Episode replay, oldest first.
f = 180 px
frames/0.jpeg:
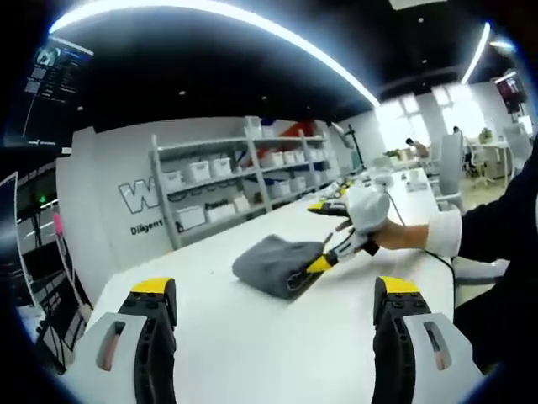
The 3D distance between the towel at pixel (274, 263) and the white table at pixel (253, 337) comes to 0.16 m.
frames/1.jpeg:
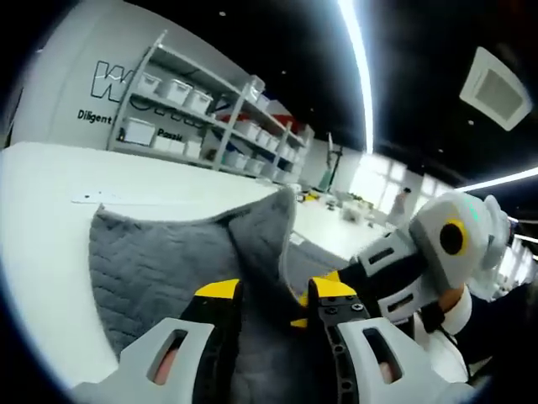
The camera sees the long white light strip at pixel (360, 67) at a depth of 1.60 m.
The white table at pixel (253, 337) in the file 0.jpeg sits 0.22 m from the camera.
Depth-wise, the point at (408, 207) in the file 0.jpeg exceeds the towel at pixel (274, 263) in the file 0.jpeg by 0.19 m.
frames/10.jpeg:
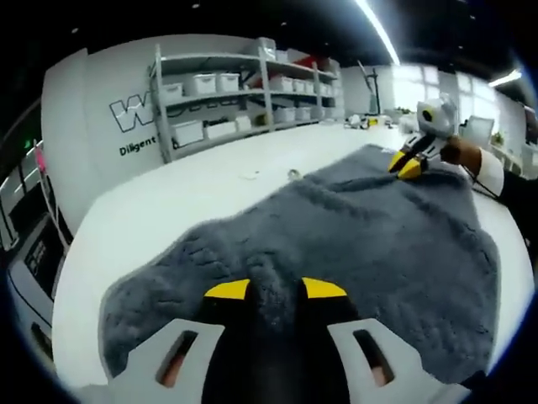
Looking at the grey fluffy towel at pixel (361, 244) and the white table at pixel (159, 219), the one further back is the white table.
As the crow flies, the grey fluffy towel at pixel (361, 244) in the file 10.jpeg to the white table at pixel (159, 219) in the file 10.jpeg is 0.30 m.
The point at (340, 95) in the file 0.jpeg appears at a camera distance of 3.89 m.
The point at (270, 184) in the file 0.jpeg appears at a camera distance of 3.80 m.
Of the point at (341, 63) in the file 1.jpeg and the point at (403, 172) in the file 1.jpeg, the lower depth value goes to the point at (341, 63) in the file 1.jpeg.
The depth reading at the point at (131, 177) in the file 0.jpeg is 2.00 m.
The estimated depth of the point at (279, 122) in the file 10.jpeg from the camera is 3.02 m.
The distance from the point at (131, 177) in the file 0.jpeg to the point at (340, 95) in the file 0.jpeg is 4.94 m.
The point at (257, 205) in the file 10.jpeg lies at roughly 0.25 m from the camera.
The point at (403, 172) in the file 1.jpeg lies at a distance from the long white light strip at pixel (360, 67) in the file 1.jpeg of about 4.72 m.
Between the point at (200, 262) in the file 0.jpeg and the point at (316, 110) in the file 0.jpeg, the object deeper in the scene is the point at (316, 110) in the file 0.jpeg.
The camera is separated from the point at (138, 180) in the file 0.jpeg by 2.08 m.
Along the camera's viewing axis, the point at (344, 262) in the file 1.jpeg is 0.31 m out.
